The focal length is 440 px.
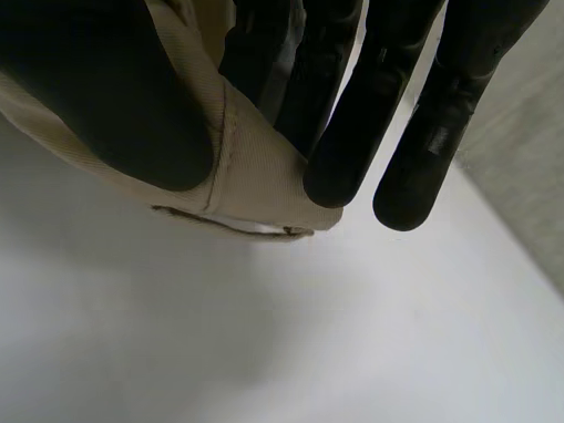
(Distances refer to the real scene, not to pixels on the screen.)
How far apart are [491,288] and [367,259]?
174 mm

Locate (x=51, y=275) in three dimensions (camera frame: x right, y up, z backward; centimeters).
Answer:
(-8.2, -2.3, -15.1)

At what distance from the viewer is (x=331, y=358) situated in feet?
0.68

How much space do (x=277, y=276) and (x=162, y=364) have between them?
80mm

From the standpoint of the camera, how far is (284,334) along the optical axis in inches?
7.81

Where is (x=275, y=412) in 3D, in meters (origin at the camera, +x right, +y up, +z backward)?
(-0.003, -0.078, -0.168)

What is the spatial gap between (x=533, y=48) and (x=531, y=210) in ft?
0.67

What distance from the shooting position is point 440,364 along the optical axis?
0.26 metres

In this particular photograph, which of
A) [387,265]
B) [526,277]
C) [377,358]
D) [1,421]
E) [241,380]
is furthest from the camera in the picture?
[526,277]

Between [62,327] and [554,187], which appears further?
[554,187]

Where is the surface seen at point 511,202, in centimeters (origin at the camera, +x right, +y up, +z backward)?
(29.2, 1.2, -56.3)

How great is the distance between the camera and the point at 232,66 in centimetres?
14.3

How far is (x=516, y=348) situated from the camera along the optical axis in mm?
344

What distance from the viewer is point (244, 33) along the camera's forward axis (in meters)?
0.14

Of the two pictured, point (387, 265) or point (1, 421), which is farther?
point (387, 265)

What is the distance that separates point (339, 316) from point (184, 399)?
103 mm

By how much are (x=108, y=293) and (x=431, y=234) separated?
0.30 meters

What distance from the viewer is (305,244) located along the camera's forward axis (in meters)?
0.25

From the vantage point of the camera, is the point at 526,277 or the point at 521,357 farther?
the point at 526,277

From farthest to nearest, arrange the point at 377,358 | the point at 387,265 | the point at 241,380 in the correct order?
the point at 387,265 → the point at 377,358 → the point at 241,380

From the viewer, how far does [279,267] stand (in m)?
0.22

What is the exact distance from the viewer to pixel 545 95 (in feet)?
1.78

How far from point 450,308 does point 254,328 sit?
181 millimetres
